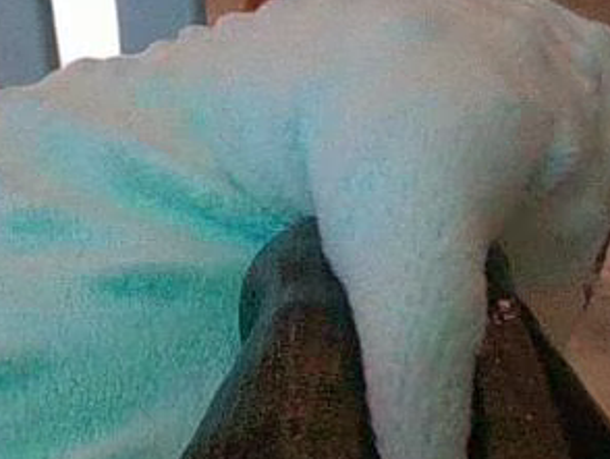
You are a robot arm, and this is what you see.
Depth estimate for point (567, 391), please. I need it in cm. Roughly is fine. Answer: Looks like 7 centimetres.
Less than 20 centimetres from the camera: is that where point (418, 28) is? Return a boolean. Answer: true
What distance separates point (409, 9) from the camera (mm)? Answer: I'd say 112 millimetres.
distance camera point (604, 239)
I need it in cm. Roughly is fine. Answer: That's 14 centimetres.
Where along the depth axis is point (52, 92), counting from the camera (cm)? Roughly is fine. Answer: It's about 15 centimetres away.
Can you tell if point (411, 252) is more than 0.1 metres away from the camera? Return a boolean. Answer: false
